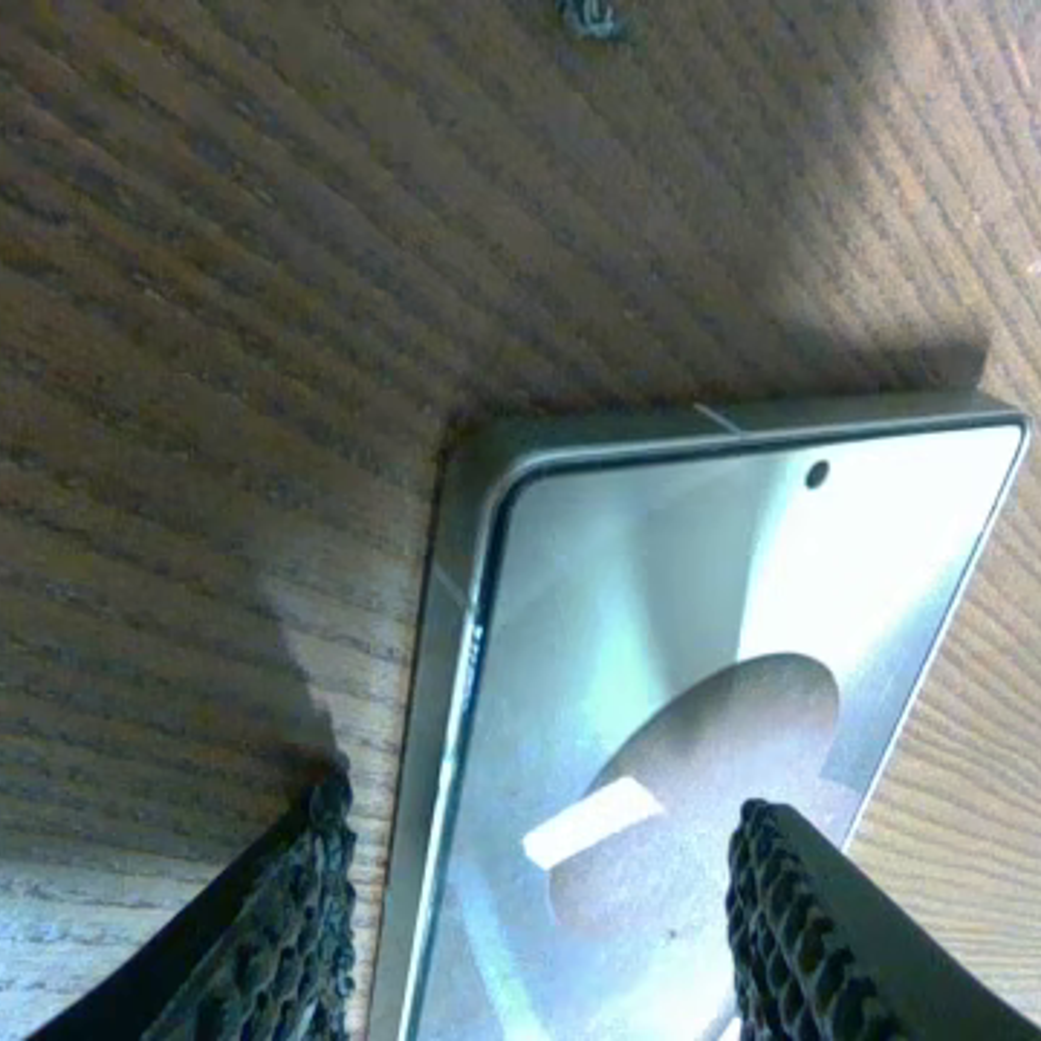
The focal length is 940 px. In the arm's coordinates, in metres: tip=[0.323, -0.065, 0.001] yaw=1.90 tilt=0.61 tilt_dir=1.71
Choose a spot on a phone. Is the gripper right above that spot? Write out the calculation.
Phone: at (709, 623)
Going straight down, the gripper lands at: (522, 815)
Offset right in the image ≈ 0.024 m
Offset up in the image ≈ 0.016 m
Image right, in the arm's axes = (cos(yaw), sin(yaw)) = (cos(1.90), sin(1.90)) = (-0.323, 0.946)
Image up, in the arm's axes = (-sin(yaw), cos(yaw)) = (-0.946, -0.323)
Move = offset right · image right + offset up · image up = 0.024 · (-0.323, 0.946) + 0.016 · (-0.946, -0.323) = (-0.023, 0.018) m
Goal = tip + move = (0.323, -0.065) + (-0.023, 0.018) = (0.300, -0.047) m
Distance to move = √((-0.023)² + 0.018²) = 0.029 m
Lined up (within 0.02 m)? 0.029 ≥ 0.02, so no
